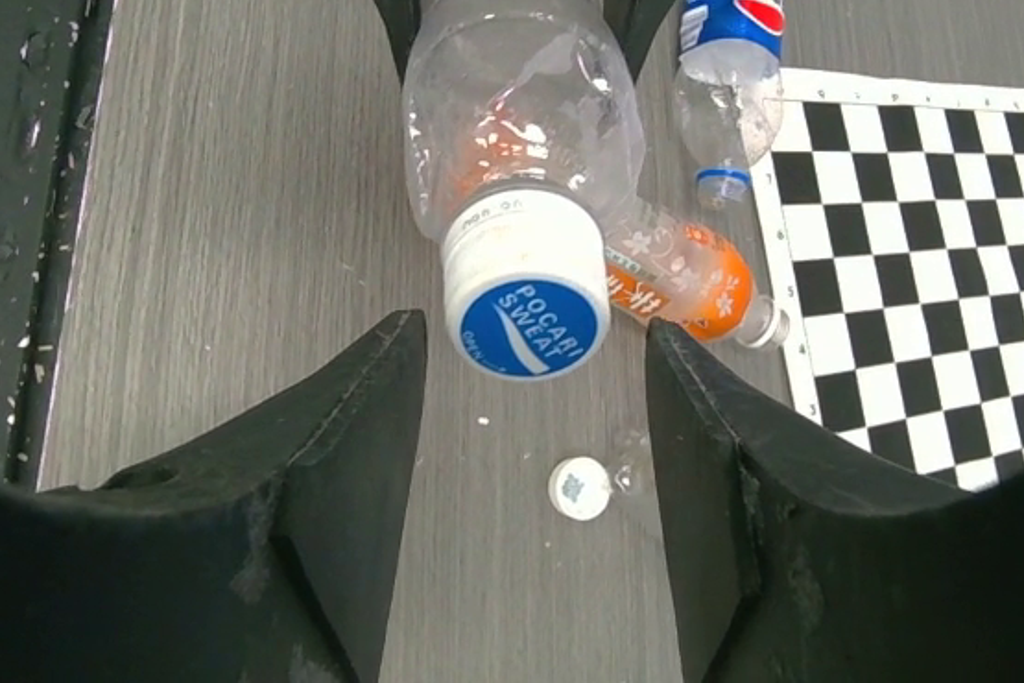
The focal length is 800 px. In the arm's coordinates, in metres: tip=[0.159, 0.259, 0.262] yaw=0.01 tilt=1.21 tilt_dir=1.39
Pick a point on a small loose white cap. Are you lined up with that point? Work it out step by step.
Small loose white cap: pixel (580, 486)
Where the gripper would land if it went straight down: (530, 332)
Error right in the picture ≈ 0.143 m
Error up in the picture ≈ -0.030 m
Picture right, in the arm's axes = (cos(yaw), sin(yaw)) = (cos(0.01), sin(0.01)) = (1.000, 0.010)
Picture up, in the arm's axes = (-sin(yaw), cos(yaw)) = (-0.010, 1.000)
Move = error right × picture right + error up × picture up = 0.143 × (1.000, 0.010) + (-0.030) × (-0.010, 1.000) = (0.143, -0.029) m
New position = tip + move = (0.159, 0.259) + (0.143, -0.029) = (0.302, 0.230) m
Distance to move = √(0.143² + (-0.029)²) = 0.146 m
Lined up (within 0.02 m)? 0.146 ≥ 0.02, so no
